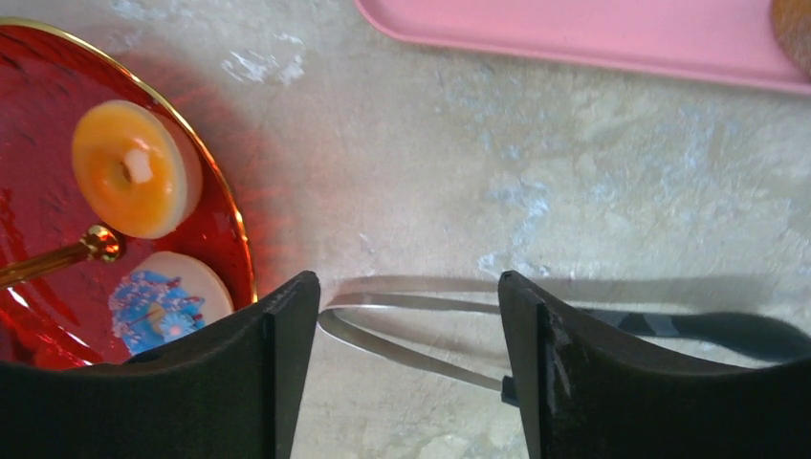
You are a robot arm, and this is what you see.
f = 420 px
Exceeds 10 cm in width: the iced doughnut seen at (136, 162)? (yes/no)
no
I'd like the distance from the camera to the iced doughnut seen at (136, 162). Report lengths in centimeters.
19.7
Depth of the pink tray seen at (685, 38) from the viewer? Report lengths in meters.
0.178
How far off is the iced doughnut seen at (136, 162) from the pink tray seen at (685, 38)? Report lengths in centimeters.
25.7
